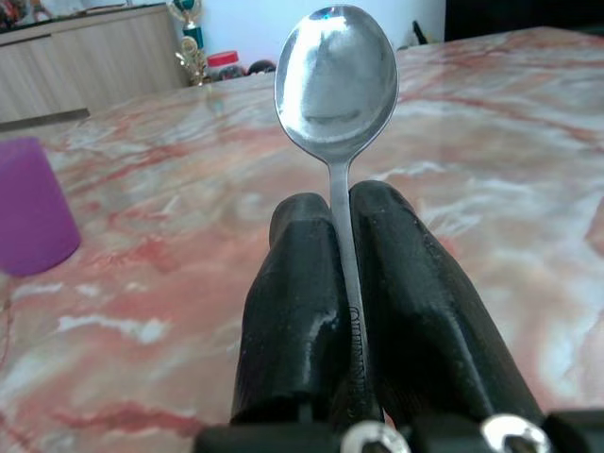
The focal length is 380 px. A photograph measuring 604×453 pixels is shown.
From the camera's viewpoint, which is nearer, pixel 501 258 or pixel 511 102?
pixel 501 258

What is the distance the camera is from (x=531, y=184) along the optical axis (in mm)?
261

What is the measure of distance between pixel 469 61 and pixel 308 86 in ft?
1.89

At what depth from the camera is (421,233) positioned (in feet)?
0.24

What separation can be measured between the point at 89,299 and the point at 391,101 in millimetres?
221

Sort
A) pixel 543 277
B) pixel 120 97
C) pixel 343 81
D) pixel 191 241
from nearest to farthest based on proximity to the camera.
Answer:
pixel 343 81, pixel 543 277, pixel 191 241, pixel 120 97

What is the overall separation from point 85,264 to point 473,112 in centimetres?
38.8

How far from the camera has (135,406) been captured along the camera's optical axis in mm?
167

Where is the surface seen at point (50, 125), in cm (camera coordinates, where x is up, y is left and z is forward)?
(24.3, 61.5, 91.8)

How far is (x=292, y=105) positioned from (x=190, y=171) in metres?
0.30

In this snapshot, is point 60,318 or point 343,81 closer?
point 343,81

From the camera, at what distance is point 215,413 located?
6.21 inches

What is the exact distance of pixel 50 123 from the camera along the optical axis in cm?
91.3

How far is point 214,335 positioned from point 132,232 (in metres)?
0.15

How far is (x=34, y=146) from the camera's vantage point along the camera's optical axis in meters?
0.25

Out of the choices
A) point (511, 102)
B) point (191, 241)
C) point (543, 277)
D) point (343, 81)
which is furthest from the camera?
point (511, 102)

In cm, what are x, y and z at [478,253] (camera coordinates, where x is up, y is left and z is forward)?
(-1.6, -9.8, 21.2)

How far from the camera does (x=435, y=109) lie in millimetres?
423

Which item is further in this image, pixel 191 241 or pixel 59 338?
pixel 191 241

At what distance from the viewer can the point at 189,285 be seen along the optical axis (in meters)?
0.23

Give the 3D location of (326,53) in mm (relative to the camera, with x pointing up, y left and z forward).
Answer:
(54, -7, 118)

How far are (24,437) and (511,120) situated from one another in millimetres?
424

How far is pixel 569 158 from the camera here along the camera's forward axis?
0.929 ft
